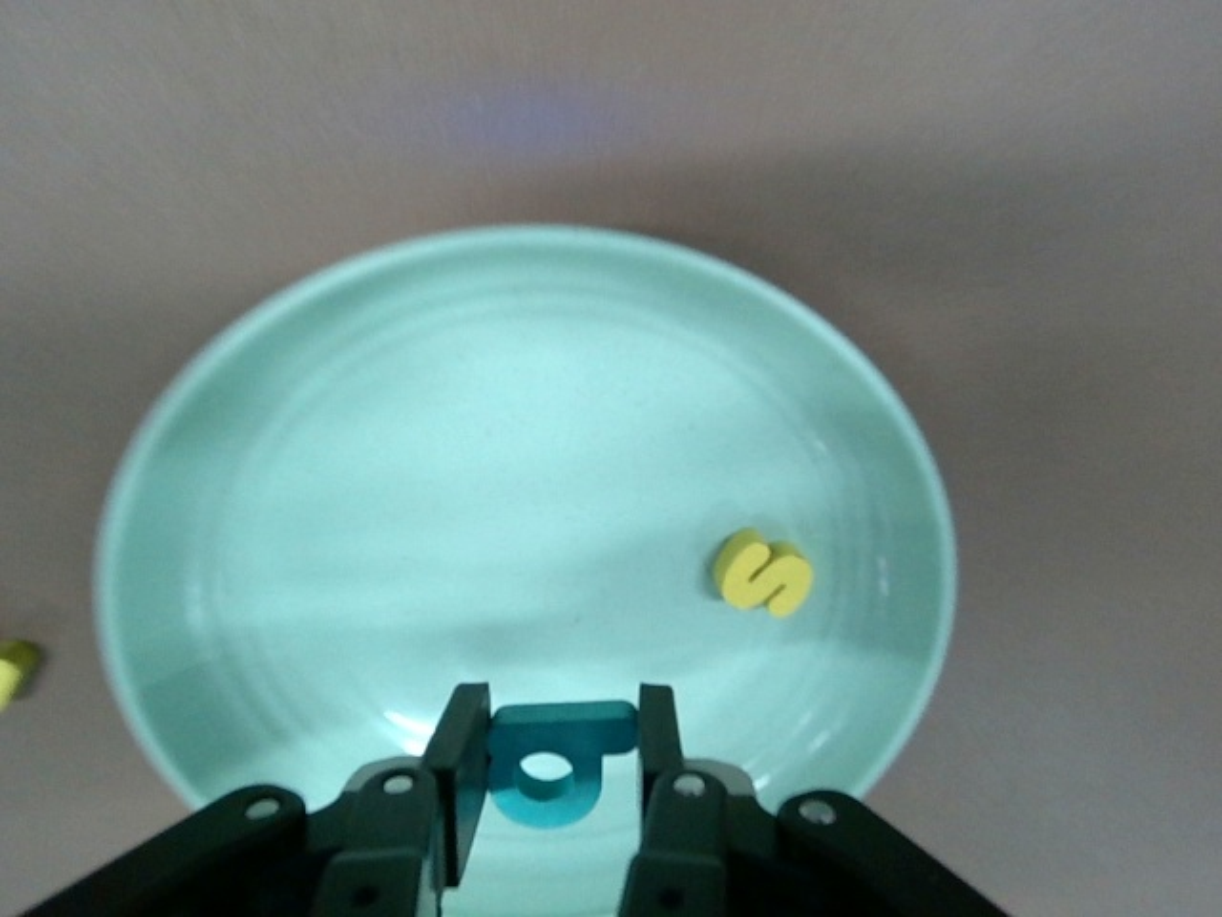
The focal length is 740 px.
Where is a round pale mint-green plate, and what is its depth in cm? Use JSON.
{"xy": [472, 457], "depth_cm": 18.0}
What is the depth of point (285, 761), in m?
0.201
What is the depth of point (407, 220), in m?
0.160
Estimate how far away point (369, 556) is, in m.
0.188
